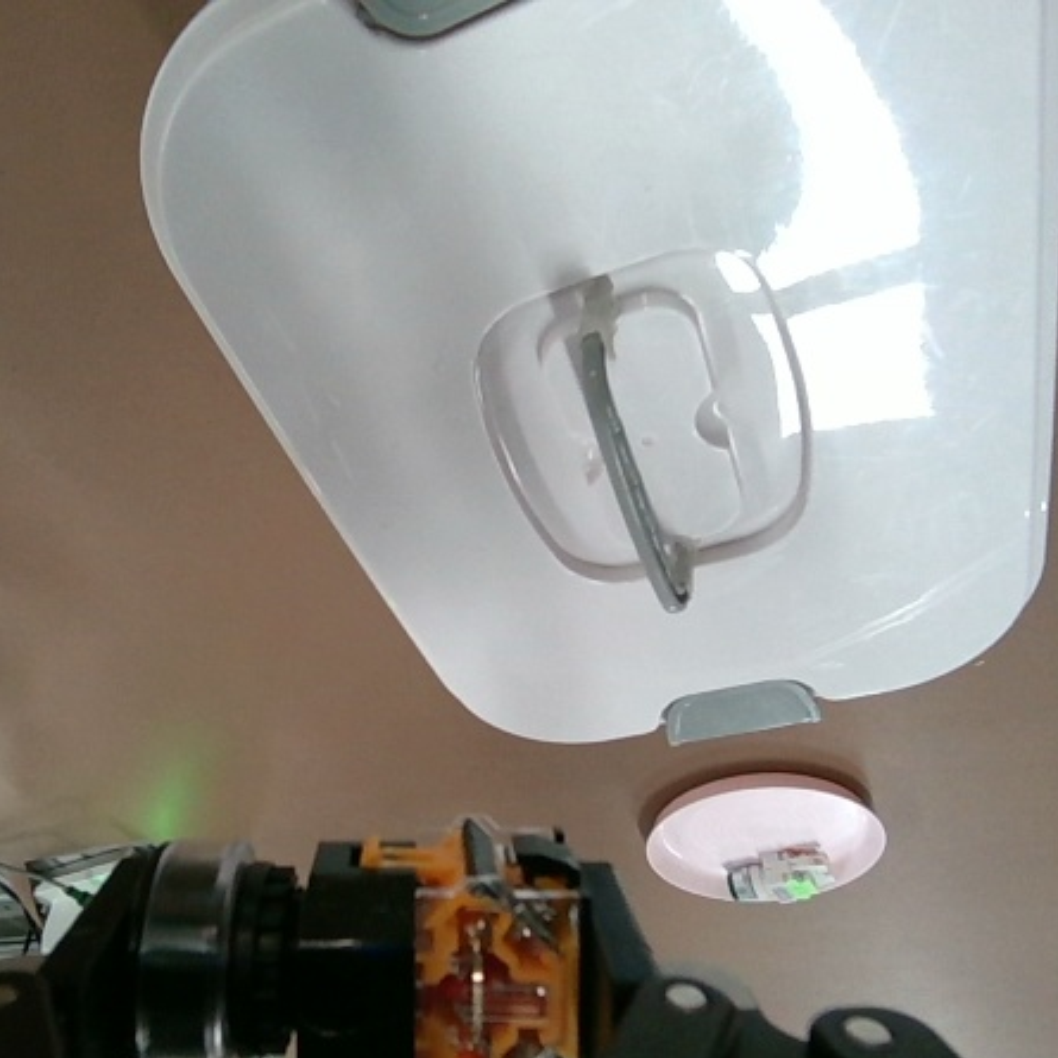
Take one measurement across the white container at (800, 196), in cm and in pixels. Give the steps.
True size ≈ 24.8 cm
Opposite edges: (236, 370), (1052, 370)
Size in pixels = 1052 - 236 = 816 px
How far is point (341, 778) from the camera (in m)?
0.752
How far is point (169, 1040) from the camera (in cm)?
12.5
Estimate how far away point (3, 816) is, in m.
0.852
